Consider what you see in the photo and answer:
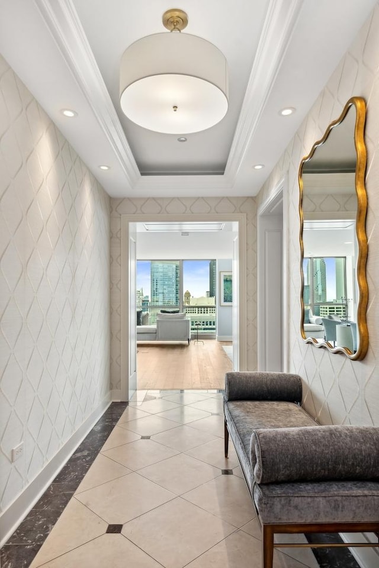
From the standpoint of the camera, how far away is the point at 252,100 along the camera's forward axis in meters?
2.51

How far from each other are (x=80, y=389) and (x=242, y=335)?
215 centimetres

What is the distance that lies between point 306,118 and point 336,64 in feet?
1.83

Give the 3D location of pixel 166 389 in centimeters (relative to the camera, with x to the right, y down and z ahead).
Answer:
(-32, 149, 511)

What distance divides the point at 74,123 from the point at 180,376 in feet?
14.1

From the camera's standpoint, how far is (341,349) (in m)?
1.91

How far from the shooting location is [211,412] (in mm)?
4004

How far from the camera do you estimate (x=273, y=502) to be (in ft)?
4.50

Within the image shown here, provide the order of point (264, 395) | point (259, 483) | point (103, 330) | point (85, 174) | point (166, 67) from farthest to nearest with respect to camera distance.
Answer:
point (103, 330)
point (85, 174)
point (264, 395)
point (166, 67)
point (259, 483)

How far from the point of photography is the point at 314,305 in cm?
234

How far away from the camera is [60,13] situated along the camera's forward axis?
1668mm

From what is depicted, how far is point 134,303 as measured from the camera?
197 inches

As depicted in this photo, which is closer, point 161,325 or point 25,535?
point 25,535

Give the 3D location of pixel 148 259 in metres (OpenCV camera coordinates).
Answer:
(-1.29, -0.78, 11.45)

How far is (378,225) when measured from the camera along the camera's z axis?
1.59 metres

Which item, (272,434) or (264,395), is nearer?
(272,434)

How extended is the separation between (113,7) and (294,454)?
2319 millimetres

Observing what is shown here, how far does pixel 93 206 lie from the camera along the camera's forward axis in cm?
377

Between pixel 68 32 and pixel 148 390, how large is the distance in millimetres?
4226

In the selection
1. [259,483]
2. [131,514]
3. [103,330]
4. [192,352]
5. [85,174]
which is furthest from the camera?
[192,352]

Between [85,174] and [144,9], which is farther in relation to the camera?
[85,174]

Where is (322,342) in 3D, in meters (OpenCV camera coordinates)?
(0.82, 0.37, 2.23)

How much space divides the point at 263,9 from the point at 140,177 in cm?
244
